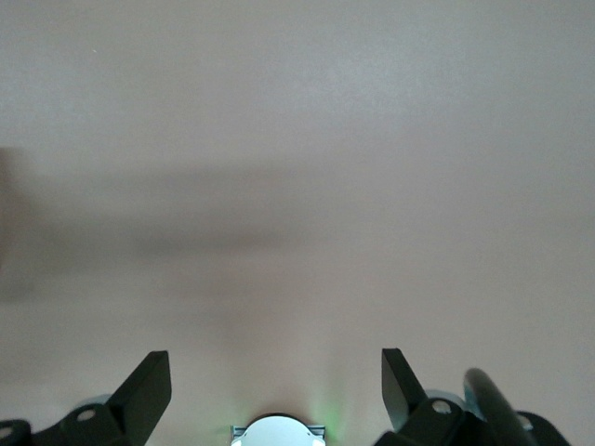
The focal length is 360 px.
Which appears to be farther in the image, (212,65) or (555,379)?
(555,379)

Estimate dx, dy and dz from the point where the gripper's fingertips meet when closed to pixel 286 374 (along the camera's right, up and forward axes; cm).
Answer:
(-1.4, -22.8, 52.1)

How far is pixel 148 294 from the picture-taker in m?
0.64

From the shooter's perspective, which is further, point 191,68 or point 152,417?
point 191,68

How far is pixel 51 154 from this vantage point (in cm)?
56.9

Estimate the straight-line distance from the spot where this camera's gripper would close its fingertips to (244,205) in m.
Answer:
0.44

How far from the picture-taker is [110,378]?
695 mm

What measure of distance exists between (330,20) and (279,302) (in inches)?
17.92

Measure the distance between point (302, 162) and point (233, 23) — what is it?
0.22 meters

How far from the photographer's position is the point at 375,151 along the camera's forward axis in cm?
56.0

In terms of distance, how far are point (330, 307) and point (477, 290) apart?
0.26 meters

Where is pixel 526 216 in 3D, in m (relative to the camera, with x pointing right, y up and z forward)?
(0.372, 0.014, 0.586)

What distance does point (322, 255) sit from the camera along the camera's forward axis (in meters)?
0.61

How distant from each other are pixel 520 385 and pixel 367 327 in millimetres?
324

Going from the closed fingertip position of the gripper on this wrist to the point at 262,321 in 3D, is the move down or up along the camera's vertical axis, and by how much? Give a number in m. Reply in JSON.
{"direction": "down", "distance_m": 0.115}

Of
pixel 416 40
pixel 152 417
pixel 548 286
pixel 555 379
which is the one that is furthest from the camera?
pixel 555 379

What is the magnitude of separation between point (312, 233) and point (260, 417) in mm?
401

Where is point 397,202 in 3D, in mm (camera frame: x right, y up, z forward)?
(158, 36, 583)

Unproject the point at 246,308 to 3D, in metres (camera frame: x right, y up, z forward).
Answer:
(-0.095, -0.150, 0.644)

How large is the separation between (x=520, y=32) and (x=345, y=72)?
0.25m

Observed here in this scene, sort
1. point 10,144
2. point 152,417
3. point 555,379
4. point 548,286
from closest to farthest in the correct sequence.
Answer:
1. point 152,417
2. point 10,144
3. point 548,286
4. point 555,379

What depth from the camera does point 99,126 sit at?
0.56 metres

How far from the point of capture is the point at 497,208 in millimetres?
583

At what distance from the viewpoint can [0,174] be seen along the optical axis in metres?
0.58

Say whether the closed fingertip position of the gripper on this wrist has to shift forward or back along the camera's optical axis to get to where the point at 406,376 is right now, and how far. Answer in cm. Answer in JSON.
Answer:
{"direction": "back", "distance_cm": 4.0}

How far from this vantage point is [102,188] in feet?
1.92
